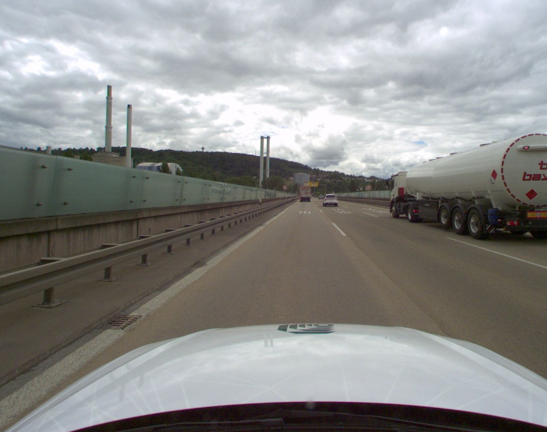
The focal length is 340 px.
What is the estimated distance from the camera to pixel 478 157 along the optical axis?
37.1ft

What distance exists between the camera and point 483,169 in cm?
1075

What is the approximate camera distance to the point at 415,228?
15145 mm

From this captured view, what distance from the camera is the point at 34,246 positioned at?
5.76 m

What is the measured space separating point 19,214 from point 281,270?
14.4 feet

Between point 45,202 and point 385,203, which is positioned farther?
point 385,203

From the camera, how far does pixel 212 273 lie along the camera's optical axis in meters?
6.84

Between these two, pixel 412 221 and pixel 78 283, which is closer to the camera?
pixel 78 283

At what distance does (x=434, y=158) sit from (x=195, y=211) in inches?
480

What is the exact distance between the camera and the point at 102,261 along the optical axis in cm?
537

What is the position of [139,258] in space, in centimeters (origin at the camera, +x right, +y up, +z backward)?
(-291, -90, -791)

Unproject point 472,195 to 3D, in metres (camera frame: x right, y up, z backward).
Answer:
(7.36, 0.73, -11.98)

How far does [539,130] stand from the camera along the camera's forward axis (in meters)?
8.99

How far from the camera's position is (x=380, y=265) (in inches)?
285

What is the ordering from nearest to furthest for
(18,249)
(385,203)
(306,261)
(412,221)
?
(18,249), (306,261), (412,221), (385,203)

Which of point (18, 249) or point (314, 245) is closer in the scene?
point (18, 249)

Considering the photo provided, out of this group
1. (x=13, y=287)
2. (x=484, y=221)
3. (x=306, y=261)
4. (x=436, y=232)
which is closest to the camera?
(x=13, y=287)

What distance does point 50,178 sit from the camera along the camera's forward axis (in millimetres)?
6002

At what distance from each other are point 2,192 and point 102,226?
2.45m

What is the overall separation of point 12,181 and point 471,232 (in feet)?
41.5

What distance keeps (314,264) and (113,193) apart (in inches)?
185

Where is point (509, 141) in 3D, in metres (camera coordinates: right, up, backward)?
(7.32, 2.28, -9.88)

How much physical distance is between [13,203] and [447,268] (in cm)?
765
